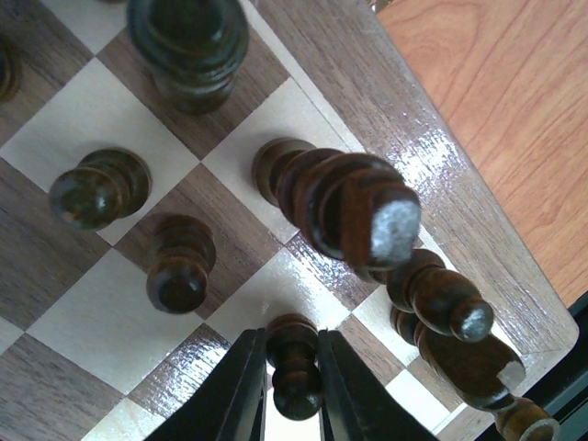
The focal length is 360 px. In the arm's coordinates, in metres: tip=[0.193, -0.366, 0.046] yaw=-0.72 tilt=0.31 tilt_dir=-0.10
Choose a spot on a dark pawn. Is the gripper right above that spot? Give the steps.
Dark pawn: at (107, 187)
Where the gripper would land: (293, 351)
Offset right in the image: about -0.037 m
Offset up in the image: about 0.048 m
Image right, in the arm's axes = (cos(yaw), sin(yaw)) = (cos(-0.72), sin(-0.72)) = (0.752, -0.659)
Image up, in the arm's axes = (-sin(yaw), cos(yaw)) = (0.659, 0.752)
Move = offset right * image right + offset up * image up = -0.037 * (0.752, -0.659) + 0.048 * (0.659, 0.752) = (0.004, 0.060) m
Target = tip + move = (0.193, -0.366) + (0.004, 0.060) = (0.197, -0.306) m
Distance to move = sqrt(0.004^2 + 0.060^2) = 0.060 m
Lined up (within 0.02 m)? 0.060 >= 0.02, so no
